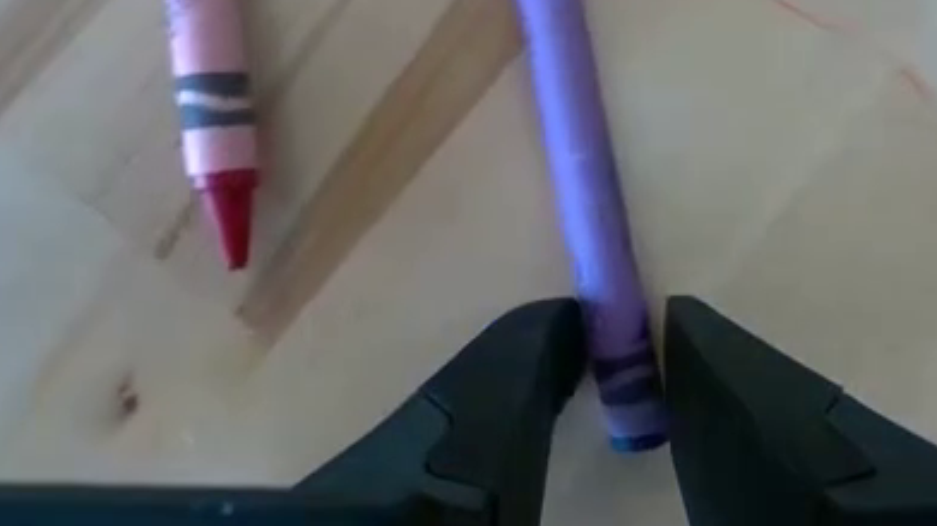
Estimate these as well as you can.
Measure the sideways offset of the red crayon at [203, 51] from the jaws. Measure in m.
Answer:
That's 0.049 metres left.
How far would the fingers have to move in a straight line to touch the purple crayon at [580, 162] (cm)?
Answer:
Something like 2.6 centimetres.
